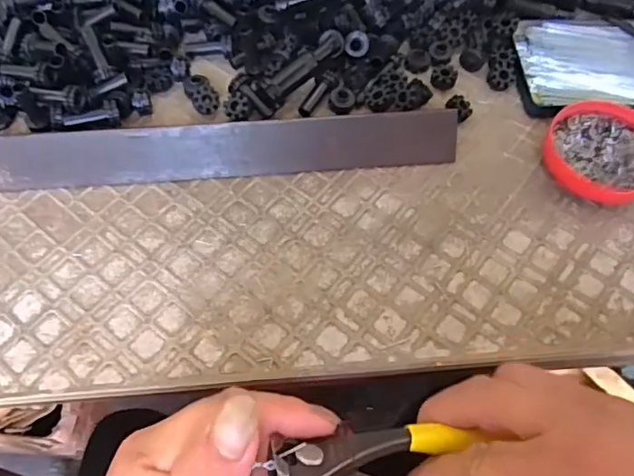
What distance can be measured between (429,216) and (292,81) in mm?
139

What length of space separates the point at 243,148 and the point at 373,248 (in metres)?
0.11

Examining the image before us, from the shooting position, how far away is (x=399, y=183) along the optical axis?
383mm

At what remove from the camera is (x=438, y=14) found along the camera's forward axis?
0.46 meters

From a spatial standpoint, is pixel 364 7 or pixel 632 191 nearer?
pixel 632 191

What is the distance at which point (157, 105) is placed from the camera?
0.41 metres

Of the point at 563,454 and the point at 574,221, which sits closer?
the point at 563,454

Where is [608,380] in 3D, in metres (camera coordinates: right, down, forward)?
(0.325, 0.160, 0.620)

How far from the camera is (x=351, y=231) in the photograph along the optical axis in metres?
0.36

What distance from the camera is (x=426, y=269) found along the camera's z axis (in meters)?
0.35

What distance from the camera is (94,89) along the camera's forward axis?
39.2 centimetres

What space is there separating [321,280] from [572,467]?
0.18 metres

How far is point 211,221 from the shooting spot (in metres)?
0.36

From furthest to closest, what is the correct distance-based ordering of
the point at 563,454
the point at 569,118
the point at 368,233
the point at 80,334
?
1. the point at 569,118
2. the point at 368,233
3. the point at 80,334
4. the point at 563,454

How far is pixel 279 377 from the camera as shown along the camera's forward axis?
305 millimetres

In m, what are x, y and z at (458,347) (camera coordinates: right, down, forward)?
(0.083, 0.064, 0.321)

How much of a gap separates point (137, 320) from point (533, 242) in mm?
256

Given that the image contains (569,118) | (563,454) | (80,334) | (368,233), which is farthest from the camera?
(569,118)

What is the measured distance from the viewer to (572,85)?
0.44m

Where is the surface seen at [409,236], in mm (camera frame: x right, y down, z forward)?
(60, -1, 362)

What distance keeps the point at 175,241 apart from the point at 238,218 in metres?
0.04

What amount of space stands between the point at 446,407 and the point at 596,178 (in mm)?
231

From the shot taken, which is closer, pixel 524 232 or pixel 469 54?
pixel 524 232
